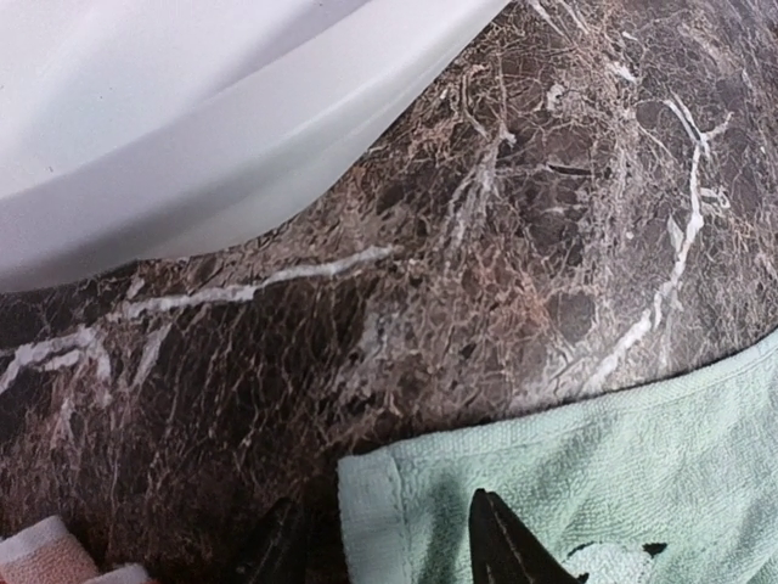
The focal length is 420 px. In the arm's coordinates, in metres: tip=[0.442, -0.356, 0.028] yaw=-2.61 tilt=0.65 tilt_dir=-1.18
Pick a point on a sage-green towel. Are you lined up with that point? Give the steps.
Sage-green towel: at (669, 462)
Where the gripper would land, going straight down: (388, 514)
Gap right in the picture ≈ 0.091 m
Gap up in the picture ≈ 0.002 m
Picture right, in the arm's axes = (cos(yaw), sin(yaw)) = (cos(-2.61), sin(-2.61)) = (-0.862, -0.507)
Picture up, in the arm's axes = (-sin(yaw), cos(yaw)) = (0.507, -0.862)
Move = gap right × picture right + gap up × picture up = 0.091 × (-0.862, -0.507) + 0.002 × (0.507, -0.862) = (-0.077, -0.048) m
New position = tip + move = (0.442, -0.356) + (-0.077, -0.048) = (0.365, -0.404) m
Length of the move = √((-0.077)² + (-0.048)²) = 0.091 m
Lined up (within 0.02 m)? 0.091 ≥ 0.02, so no
